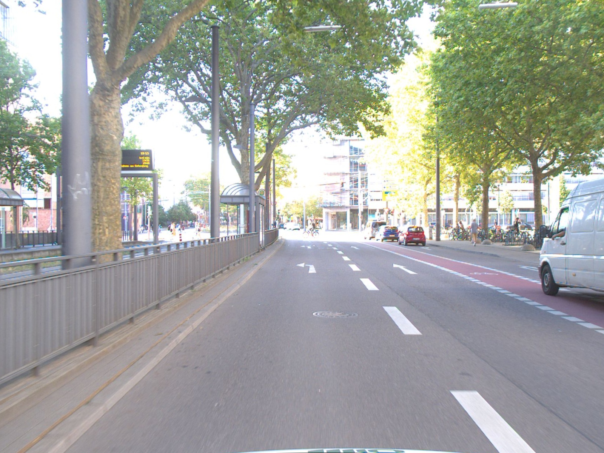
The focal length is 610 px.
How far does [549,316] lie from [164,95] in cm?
3435

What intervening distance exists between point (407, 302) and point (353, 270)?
787cm

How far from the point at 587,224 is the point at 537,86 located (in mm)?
19579

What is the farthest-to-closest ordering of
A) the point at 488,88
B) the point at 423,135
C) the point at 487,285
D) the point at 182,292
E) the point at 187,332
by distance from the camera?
the point at 423,135 → the point at 488,88 → the point at 487,285 → the point at 182,292 → the point at 187,332

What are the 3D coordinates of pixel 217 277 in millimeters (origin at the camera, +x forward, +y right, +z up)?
(15544, -2130, -1230)

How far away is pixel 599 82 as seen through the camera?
2223cm

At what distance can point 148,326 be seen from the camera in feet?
27.1

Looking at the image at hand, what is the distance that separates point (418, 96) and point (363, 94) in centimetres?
2147

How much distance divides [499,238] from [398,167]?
1361cm

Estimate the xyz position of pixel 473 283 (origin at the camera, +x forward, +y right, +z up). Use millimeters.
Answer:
(16566, 4713, -1484)

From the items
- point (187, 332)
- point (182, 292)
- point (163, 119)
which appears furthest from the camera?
point (163, 119)

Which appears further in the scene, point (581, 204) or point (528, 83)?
point (528, 83)

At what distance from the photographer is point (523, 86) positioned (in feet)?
84.9

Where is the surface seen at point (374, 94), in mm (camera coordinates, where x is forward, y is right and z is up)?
(41005, 4914, 8487)

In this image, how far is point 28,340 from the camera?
503 centimetres

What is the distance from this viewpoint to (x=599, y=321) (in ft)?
33.3

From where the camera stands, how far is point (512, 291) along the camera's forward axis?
14.4m

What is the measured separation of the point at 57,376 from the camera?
5.44 m

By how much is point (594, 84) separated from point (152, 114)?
94.7 ft

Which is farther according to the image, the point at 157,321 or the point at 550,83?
the point at 550,83

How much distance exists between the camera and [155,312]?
9.24m

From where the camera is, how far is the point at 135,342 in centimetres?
739

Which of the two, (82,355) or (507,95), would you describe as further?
(507,95)
